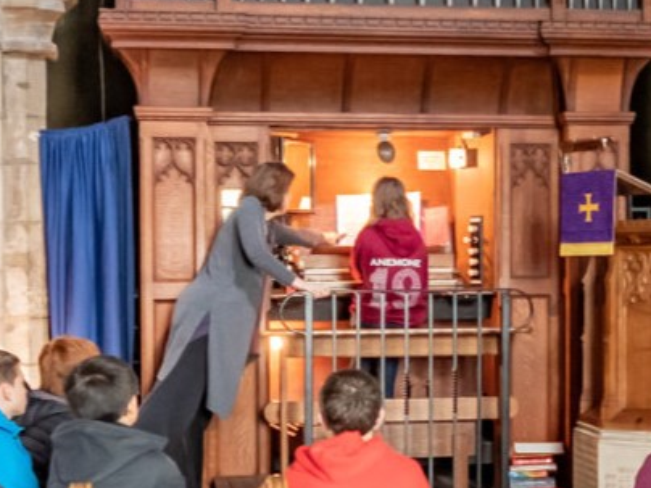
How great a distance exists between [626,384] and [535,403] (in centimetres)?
94

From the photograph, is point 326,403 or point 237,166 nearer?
point 326,403

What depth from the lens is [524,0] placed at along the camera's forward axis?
707 centimetres

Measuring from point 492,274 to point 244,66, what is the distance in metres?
1.82

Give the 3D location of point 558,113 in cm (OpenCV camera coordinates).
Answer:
(132, -74, 720)

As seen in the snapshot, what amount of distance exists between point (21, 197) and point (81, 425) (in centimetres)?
387

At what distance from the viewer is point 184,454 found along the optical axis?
629cm

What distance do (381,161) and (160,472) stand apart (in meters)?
4.53

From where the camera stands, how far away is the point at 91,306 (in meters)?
7.24

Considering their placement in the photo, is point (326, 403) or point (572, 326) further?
point (572, 326)

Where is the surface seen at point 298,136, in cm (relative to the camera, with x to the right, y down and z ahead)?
(-16, -64, 767)

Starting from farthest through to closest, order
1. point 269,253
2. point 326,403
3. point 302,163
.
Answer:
1. point 302,163
2. point 269,253
3. point 326,403

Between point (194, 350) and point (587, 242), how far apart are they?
203cm

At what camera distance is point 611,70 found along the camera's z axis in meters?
7.08

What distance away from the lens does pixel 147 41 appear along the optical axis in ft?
22.1

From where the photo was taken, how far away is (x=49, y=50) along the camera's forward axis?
7265mm

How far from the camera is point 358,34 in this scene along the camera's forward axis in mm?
6825

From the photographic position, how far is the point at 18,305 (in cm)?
723

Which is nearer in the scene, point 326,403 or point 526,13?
point 326,403

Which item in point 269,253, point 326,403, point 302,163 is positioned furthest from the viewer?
point 302,163

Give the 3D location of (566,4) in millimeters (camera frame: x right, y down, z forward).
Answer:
(1325, -1321, 6996)

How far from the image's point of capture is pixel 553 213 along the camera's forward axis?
23.7 feet

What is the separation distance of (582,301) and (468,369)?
0.74 m
